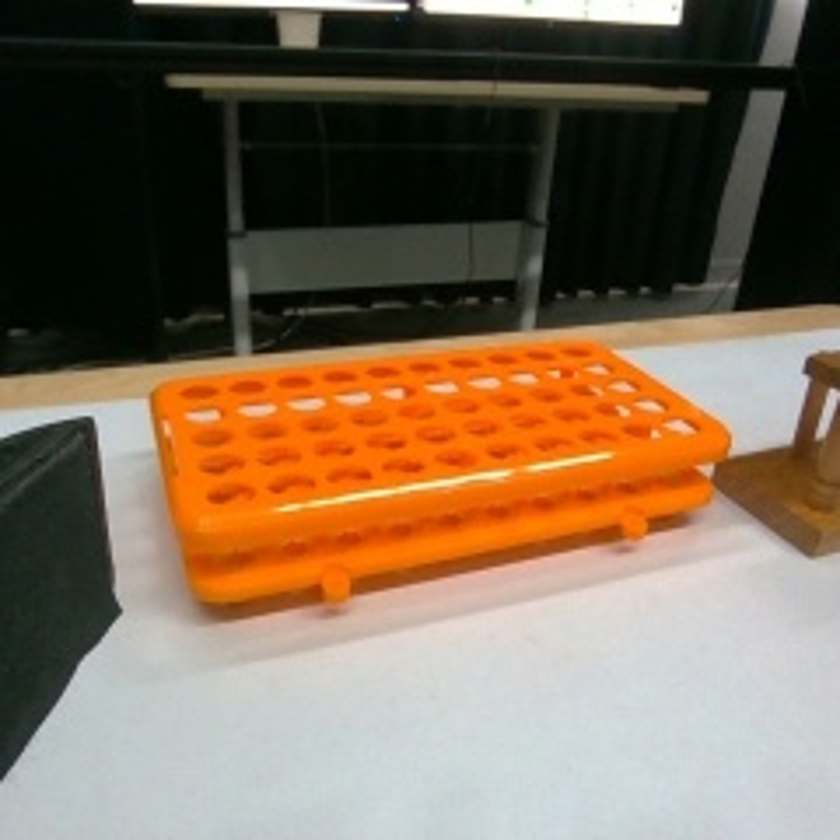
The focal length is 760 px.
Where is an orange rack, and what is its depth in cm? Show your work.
Position in the image: (358, 467)
Edge pixels: (168, 499), (725, 441)
Span in pixels = √((725 − 168)² + (499 − 441)²) = 560 px
Actual span ≈ 23.7 cm
Distance = focal length × actual span / span in pixels = 760 × 23.7 / 560 = 32.2 cm
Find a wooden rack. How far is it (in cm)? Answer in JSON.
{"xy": [789, 481], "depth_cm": 37.1}
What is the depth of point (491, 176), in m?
2.211
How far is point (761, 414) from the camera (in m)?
0.472
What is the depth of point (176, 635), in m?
0.281
